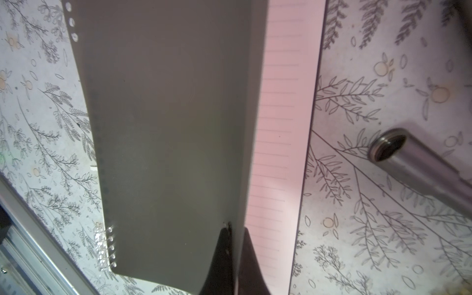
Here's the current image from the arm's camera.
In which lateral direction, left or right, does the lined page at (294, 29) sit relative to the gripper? right
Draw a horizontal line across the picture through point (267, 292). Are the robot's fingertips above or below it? above
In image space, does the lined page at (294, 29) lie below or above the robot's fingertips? above
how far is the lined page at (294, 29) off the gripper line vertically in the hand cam up by 10.2 cm
